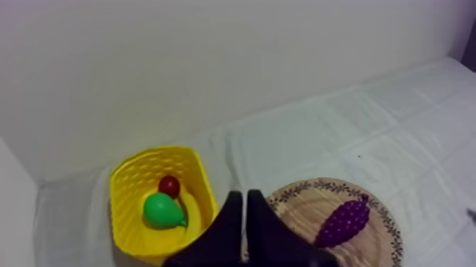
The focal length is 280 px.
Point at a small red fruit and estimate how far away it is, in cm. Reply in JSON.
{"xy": [168, 186], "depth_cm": 57.0}
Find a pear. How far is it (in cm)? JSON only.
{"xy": [163, 211], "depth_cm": 51.3}
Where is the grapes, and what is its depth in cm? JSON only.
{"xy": [343, 221], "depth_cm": 50.0}
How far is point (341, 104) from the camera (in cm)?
77.7
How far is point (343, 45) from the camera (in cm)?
73.3
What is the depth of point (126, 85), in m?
0.578
